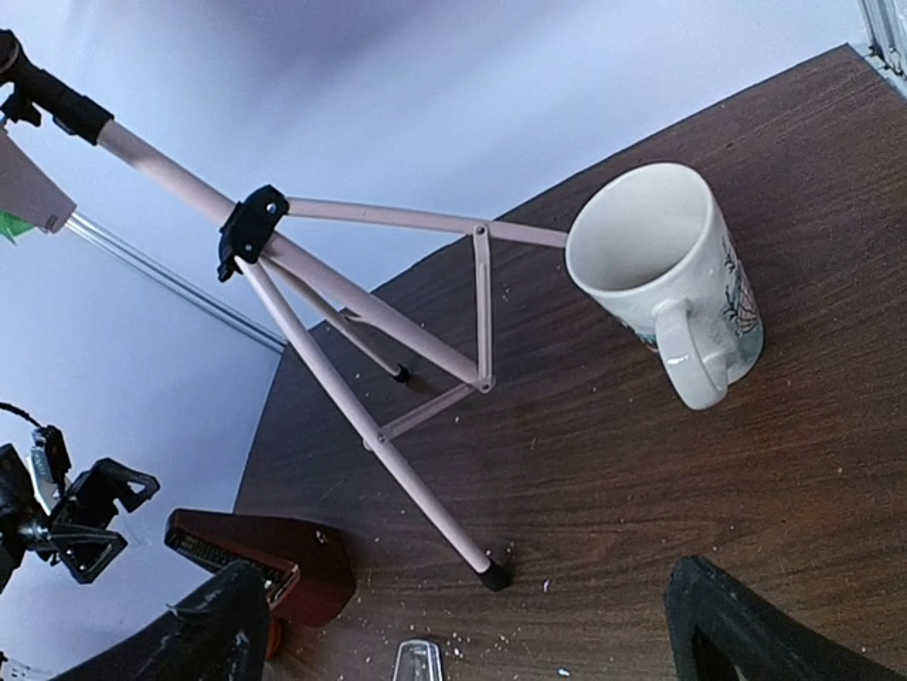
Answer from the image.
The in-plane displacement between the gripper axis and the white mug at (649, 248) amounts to 0.12 m to the right and 0.02 m up.
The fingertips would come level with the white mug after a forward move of 0.22 m.
